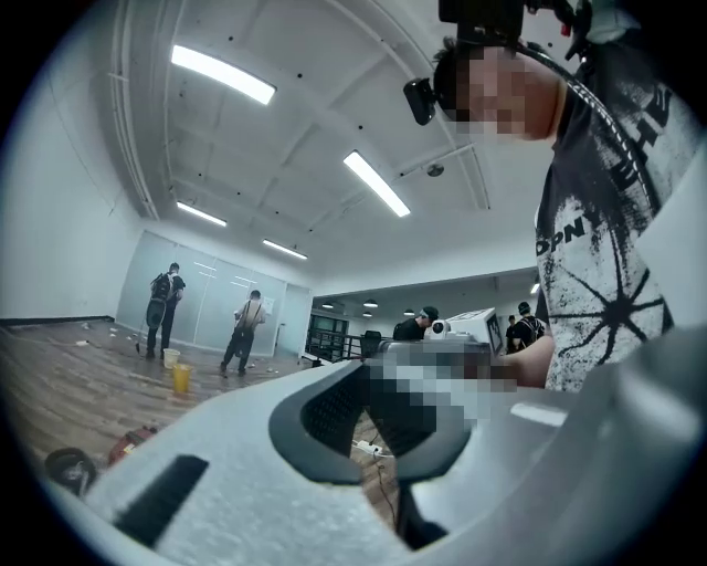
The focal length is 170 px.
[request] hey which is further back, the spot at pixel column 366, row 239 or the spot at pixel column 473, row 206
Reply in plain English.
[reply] Between the spot at pixel column 366, row 239 and the spot at pixel column 473, row 206, the more distant from the lens is the spot at pixel column 366, row 239.
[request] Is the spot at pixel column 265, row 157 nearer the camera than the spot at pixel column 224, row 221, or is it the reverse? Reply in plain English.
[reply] Comparing the spot at pixel column 265, row 157 with the spot at pixel column 224, row 221, the nearer to the camera is the spot at pixel column 265, row 157.
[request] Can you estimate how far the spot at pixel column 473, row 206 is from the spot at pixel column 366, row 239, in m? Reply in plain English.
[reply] The spot at pixel column 473, row 206 lies at a distance from the spot at pixel column 366, row 239 of about 2.54 metres.
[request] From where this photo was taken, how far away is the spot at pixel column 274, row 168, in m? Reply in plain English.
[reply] Looking through the camera, the spot at pixel column 274, row 168 is about 2.55 metres away.
